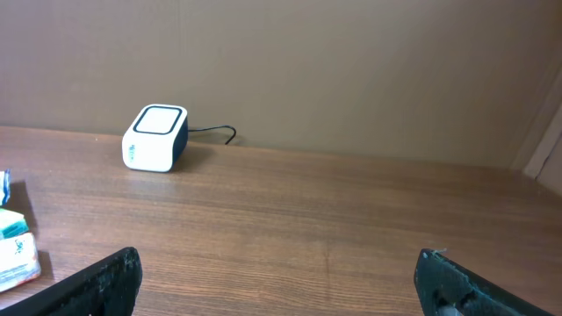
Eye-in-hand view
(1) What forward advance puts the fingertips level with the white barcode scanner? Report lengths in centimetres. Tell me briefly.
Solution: Something like 38.2 centimeters.
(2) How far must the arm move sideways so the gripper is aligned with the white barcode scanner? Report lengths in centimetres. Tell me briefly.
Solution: Should be 21.4 centimeters left.
